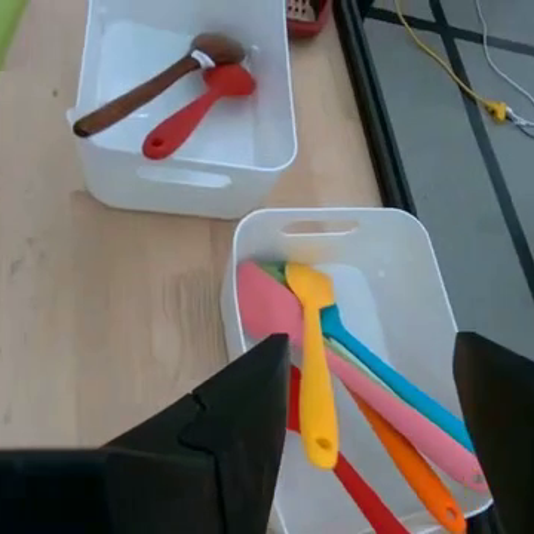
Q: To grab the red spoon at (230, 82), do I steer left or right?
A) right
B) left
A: B) left
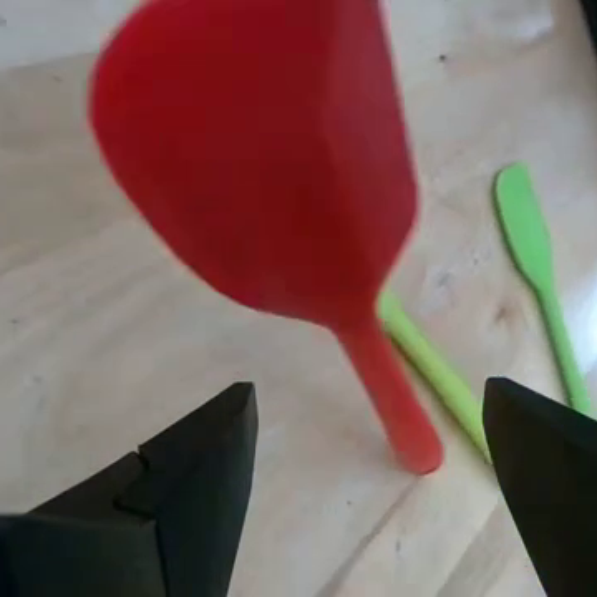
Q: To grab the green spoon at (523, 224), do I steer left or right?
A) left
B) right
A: B) right
